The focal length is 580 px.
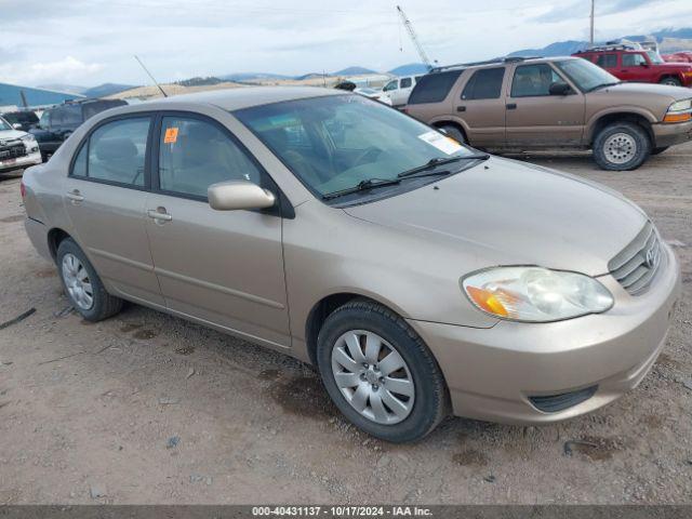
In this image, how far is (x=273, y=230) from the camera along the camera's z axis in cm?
290

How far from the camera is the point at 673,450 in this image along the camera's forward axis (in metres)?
2.56

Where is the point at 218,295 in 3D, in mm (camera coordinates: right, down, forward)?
(-728, 208, 3307)

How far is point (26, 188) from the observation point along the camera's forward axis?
185 inches

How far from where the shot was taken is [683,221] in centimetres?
572

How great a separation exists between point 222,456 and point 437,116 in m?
8.24

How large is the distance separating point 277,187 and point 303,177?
15cm

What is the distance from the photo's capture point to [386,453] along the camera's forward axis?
2.73 m

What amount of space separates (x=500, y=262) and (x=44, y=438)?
8.27ft

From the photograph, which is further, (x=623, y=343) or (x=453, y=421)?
(x=453, y=421)

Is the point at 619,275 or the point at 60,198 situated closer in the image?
the point at 619,275

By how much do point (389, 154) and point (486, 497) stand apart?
1937 mm

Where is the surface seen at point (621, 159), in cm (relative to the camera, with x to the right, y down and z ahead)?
(405, -147, 849)

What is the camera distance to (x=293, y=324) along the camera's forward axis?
299 cm

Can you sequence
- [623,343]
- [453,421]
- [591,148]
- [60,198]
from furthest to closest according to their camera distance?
1. [591,148]
2. [60,198]
3. [453,421]
4. [623,343]

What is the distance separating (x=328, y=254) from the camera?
2688 millimetres

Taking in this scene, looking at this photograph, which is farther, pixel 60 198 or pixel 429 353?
pixel 60 198

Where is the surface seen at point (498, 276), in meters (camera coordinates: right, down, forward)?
(0.62, 0.07, 2.33)

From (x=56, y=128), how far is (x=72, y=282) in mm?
12943

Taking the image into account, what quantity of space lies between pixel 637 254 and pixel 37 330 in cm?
421

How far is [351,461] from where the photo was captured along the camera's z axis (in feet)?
8.86

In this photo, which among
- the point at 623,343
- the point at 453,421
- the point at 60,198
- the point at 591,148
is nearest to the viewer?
the point at 623,343

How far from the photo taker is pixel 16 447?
3010 millimetres
